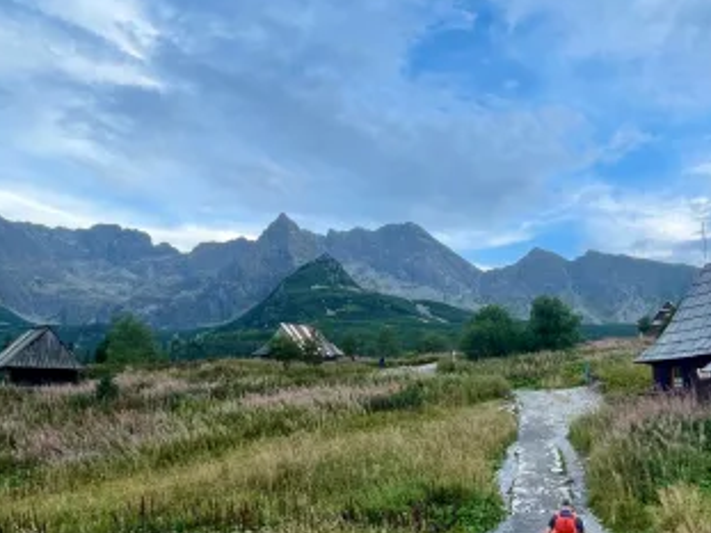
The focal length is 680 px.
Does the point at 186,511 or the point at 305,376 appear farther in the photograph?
the point at 305,376

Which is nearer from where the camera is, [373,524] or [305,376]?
[373,524]

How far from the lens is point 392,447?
1590cm

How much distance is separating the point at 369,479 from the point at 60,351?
35835 mm

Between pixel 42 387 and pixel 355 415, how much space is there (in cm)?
1974

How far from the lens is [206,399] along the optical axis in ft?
90.1

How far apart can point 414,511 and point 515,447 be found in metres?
9.29

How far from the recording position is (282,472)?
14022mm

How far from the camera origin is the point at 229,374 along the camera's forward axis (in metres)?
42.0

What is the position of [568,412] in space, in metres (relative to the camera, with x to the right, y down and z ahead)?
(8.75, 6.08, 26.61)

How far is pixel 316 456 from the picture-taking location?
49.6ft

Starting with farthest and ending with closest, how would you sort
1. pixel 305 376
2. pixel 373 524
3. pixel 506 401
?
pixel 305 376 > pixel 506 401 > pixel 373 524

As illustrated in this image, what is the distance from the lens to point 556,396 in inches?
1252

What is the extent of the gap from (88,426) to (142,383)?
16970 mm

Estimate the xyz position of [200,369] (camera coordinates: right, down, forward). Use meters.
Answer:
(-10.02, 7.11, 45.94)

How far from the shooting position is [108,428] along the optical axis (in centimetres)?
2109

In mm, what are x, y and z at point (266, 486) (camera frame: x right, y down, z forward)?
(-1700, 4388, 13285)

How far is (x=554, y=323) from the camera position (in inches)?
2520

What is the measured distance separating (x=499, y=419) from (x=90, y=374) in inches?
1362

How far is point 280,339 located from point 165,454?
3956 centimetres

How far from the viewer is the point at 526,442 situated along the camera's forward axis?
805 inches

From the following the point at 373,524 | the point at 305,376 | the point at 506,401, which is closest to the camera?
the point at 373,524
